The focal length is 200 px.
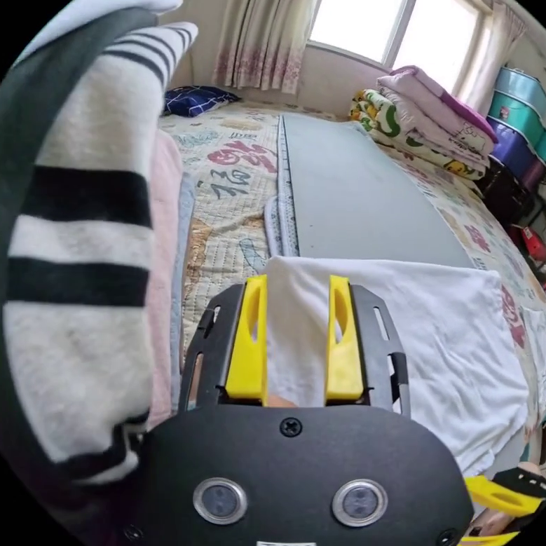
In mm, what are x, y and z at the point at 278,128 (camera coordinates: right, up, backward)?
(8, 508, -585)

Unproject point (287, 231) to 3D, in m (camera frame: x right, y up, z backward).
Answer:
(0.019, 0.057, -0.264)

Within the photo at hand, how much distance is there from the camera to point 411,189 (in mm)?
431

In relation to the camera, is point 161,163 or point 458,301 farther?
point 458,301

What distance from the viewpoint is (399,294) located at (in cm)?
20.2

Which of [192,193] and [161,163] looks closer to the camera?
[161,163]

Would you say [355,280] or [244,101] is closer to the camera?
[355,280]

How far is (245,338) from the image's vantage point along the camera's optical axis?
0.263 feet

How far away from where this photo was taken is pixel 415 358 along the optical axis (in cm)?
15.9

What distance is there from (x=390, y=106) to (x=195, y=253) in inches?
39.04

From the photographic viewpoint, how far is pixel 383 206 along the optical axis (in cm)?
33.6

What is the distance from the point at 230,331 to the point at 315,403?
115mm

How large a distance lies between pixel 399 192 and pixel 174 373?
21.45 inches

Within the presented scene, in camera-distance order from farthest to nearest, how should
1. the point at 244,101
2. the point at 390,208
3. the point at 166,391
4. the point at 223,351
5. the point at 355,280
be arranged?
the point at 244,101 → the point at 390,208 → the point at 355,280 → the point at 166,391 → the point at 223,351

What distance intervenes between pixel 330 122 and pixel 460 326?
105.2 cm

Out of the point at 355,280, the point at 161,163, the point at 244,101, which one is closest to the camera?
the point at 161,163

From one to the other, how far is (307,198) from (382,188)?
22.2 centimetres

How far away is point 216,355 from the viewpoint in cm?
7.4

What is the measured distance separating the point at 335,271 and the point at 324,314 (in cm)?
5.3

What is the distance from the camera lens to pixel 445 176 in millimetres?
701

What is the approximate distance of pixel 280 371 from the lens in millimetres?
162

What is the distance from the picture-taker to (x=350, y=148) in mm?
537

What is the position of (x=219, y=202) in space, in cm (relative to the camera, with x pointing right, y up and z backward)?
(-9.1, 11.5, -31.0)
